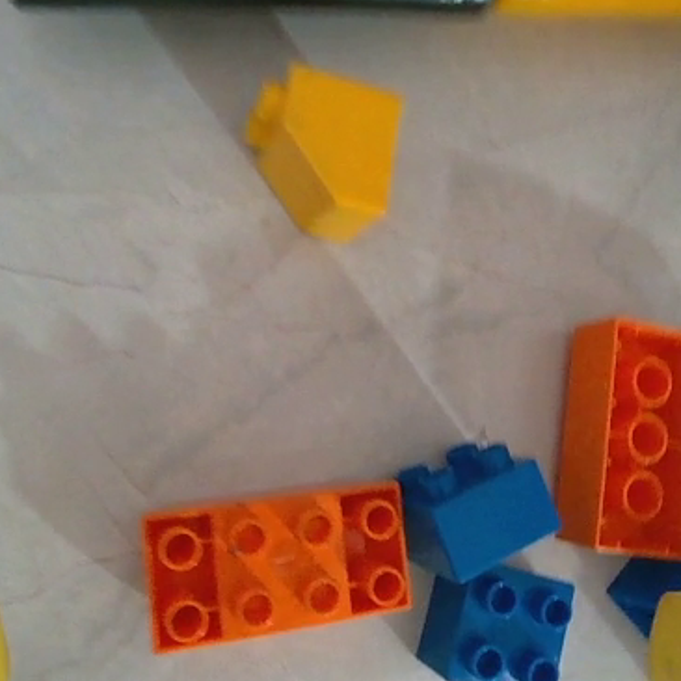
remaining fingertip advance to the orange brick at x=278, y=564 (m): 0.07
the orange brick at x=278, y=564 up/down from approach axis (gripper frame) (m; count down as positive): 0.05
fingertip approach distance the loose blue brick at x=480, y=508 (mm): 74
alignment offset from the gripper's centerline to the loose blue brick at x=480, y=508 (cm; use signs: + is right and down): [4, 4]
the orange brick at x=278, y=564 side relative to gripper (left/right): left
